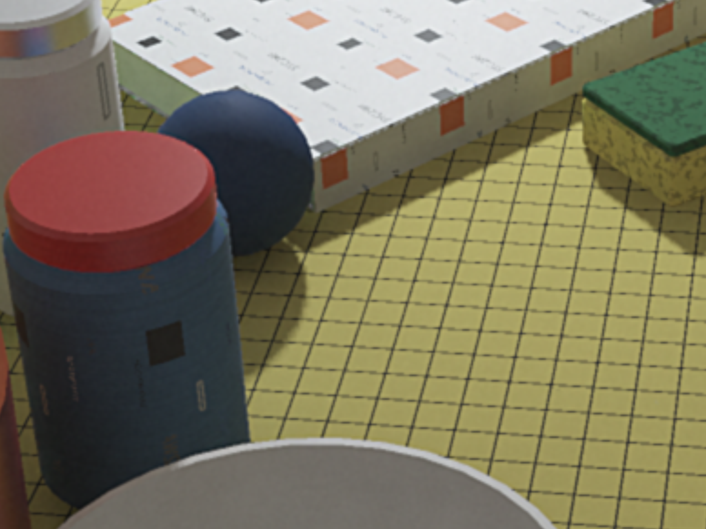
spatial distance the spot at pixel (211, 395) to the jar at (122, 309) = 5.2 cm.
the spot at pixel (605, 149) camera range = 95.1 cm.
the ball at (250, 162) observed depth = 86.7 cm.
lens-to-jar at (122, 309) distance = 72.0 cm.
